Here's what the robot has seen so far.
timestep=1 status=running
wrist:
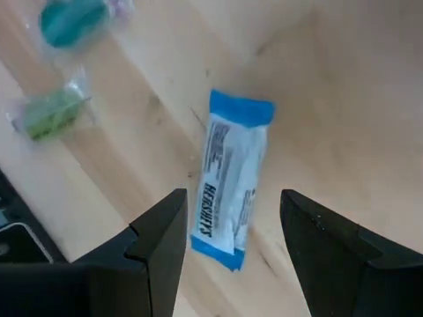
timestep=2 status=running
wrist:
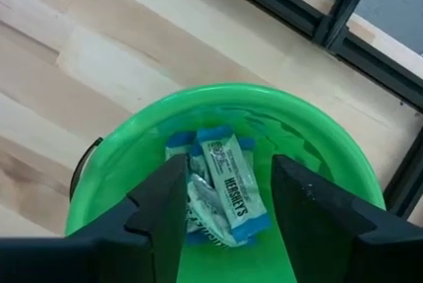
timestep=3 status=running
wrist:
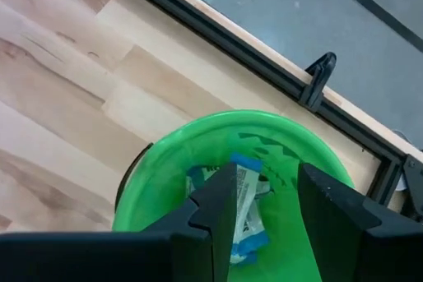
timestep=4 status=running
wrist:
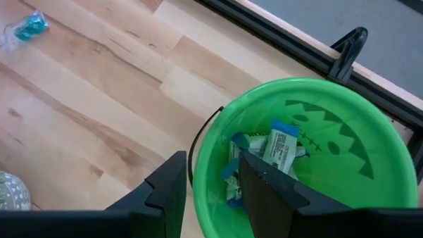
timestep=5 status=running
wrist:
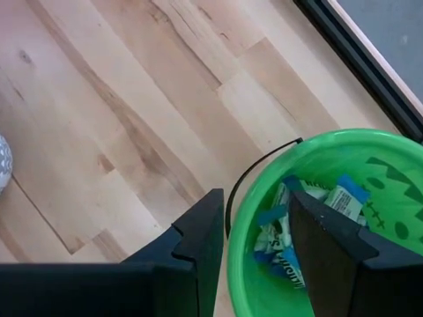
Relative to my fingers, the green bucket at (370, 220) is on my right.
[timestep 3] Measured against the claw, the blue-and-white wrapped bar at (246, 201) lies left.
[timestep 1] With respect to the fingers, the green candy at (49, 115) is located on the left.
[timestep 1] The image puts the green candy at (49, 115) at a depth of 18 cm.
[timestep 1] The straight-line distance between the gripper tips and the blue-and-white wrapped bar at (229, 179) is 3 cm.
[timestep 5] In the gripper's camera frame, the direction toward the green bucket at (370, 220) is down.
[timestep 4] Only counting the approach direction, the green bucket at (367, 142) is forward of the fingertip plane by 8 cm.
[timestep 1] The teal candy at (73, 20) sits 14 cm from the gripper's fingertips.
